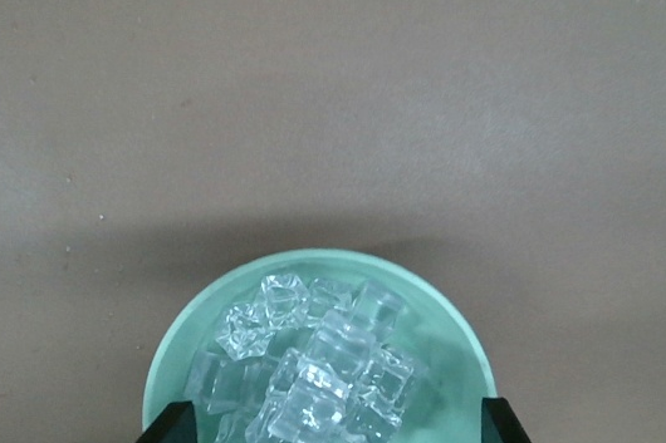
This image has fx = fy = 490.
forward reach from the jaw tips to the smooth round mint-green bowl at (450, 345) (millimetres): 33
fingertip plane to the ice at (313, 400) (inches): 1.8
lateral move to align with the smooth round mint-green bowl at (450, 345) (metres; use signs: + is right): 0.043
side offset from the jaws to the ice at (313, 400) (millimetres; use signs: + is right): -14
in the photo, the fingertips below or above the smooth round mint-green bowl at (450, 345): below
